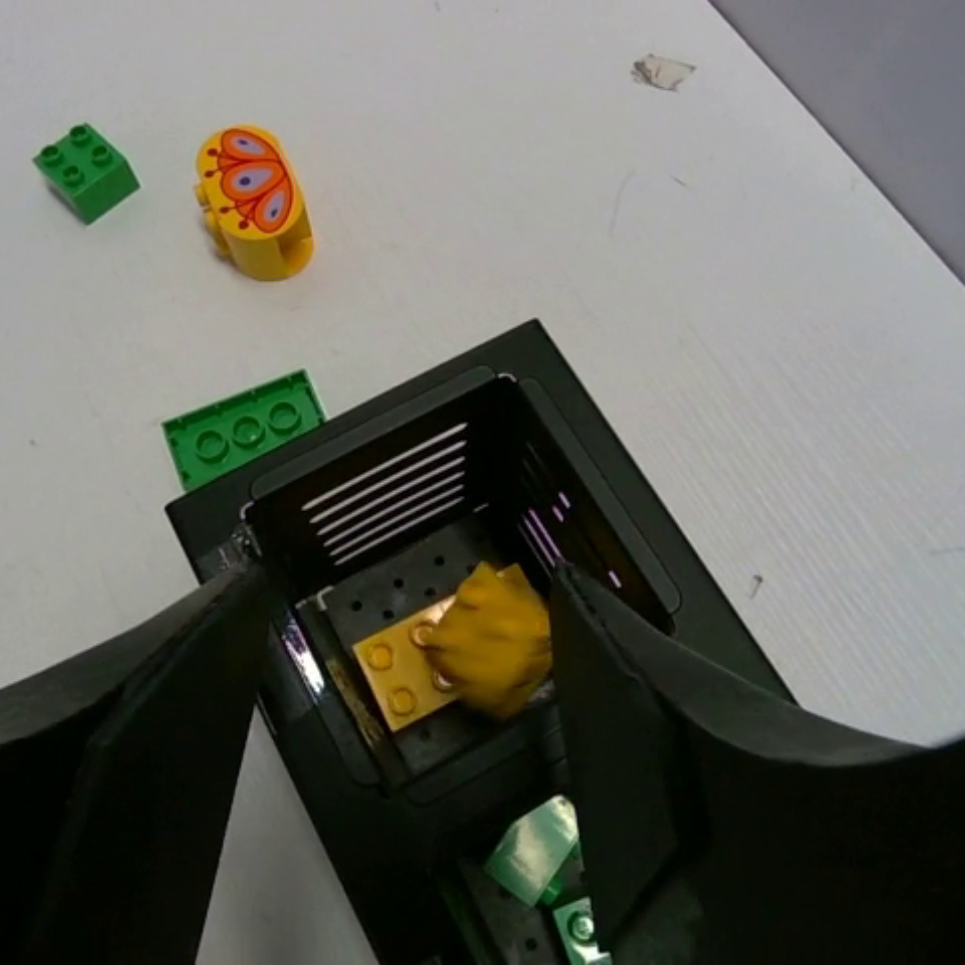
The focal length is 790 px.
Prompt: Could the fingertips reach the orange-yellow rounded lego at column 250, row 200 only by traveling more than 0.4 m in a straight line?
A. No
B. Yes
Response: A. No

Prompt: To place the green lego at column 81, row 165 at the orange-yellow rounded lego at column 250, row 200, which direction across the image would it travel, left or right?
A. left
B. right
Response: B. right

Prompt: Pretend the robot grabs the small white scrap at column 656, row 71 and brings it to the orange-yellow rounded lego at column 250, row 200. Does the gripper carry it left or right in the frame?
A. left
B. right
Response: A. left

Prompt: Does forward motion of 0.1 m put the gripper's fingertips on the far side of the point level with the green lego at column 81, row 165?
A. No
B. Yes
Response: A. No

